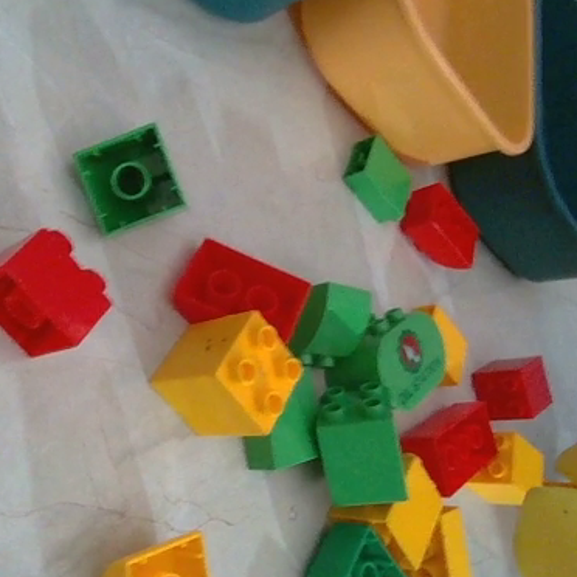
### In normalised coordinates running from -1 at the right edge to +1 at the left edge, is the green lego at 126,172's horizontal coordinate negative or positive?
positive

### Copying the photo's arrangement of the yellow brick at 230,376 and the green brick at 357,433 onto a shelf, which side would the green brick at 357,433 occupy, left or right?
right

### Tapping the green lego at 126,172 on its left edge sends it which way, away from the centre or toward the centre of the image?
toward the centre

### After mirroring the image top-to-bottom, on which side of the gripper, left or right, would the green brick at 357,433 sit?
right

